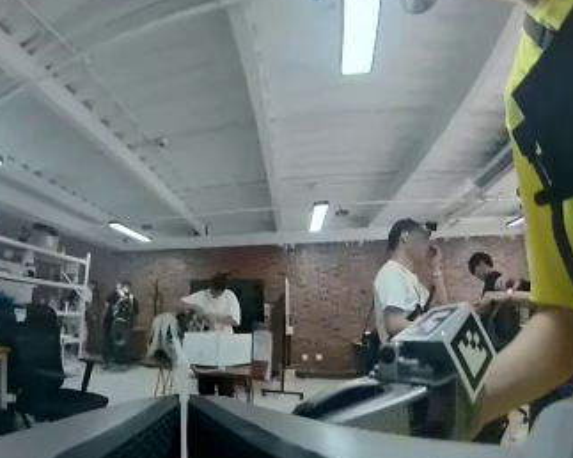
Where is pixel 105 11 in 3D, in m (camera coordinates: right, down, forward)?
(-0.953, -1.390, 1.160)

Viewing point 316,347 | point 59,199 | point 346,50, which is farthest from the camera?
point 316,347

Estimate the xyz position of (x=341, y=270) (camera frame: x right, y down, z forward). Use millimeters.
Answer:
(994, 729, 4994)

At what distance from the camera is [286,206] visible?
4.399 m

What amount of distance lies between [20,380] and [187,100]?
2.517m

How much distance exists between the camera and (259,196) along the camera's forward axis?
4.078 meters

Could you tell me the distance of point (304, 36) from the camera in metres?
1.692

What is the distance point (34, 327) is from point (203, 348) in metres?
1.274

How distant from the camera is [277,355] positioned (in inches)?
171.73

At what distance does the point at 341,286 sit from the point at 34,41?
5.153 meters

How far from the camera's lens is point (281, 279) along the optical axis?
481.6cm

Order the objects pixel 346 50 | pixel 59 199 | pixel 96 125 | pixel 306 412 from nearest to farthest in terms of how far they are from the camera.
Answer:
pixel 306 412
pixel 346 50
pixel 96 125
pixel 59 199

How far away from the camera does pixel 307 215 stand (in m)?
4.719

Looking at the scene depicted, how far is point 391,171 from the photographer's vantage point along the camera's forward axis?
360.3 centimetres

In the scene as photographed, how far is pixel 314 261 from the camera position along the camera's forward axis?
4.993 m

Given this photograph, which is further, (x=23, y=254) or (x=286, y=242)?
(x=286, y=242)

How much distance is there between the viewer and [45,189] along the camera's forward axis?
2643 millimetres

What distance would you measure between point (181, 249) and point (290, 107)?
11.207 ft

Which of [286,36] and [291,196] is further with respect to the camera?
[291,196]

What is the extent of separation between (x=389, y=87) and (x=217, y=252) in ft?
12.175

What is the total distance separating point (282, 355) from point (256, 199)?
8.425 ft

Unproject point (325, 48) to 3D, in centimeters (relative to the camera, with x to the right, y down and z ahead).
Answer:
(34.1, -124.7, 181.2)

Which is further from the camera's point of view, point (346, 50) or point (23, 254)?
point (23, 254)
